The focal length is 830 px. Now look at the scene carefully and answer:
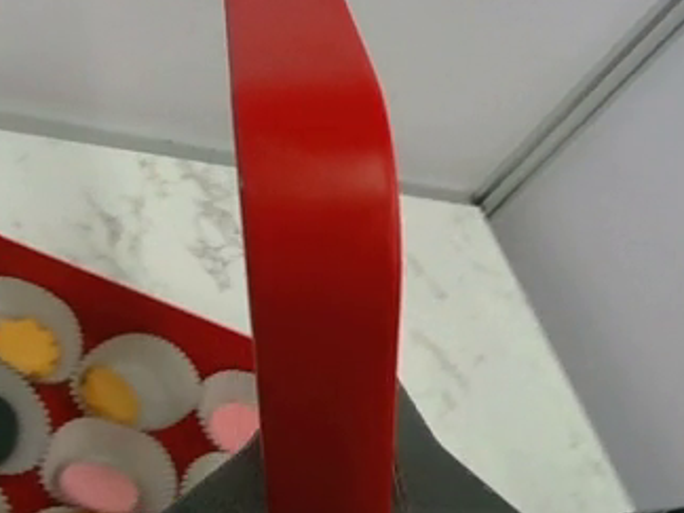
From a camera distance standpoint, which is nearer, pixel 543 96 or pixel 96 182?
pixel 96 182

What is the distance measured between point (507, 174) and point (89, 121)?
47.5 cm

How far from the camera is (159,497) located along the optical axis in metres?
0.47

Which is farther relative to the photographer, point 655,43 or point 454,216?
point 454,216

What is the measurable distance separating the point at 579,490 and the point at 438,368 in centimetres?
16.8

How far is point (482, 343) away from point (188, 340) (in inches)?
13.34

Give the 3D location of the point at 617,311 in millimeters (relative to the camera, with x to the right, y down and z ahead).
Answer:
(281, 56, 838)

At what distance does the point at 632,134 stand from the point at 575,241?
12.6 cm

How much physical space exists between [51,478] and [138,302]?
4.69 inches

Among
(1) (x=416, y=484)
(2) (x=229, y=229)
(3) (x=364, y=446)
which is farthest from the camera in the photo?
(2) (x=229, y=229)

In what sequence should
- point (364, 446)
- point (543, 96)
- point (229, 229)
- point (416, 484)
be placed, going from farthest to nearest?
point (543, 96)
point (229, 229)
point (416, 484)
point (364, 446)

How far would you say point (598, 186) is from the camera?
870mm

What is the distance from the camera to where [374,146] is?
0.207ft

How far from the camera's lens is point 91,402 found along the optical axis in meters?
0.49

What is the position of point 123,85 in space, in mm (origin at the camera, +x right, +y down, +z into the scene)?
(-172, -134, 661)

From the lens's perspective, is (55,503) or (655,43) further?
(655,43)

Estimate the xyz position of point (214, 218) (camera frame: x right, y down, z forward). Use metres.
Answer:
(-0.105, -0.031, 0.689)

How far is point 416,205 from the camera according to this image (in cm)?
87.0

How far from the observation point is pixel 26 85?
24.83 inches

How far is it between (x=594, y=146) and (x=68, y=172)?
537 millimetres

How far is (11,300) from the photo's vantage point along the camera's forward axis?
1.653 feet

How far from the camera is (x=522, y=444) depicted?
2.363 ft

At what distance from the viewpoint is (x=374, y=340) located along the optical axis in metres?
0.07
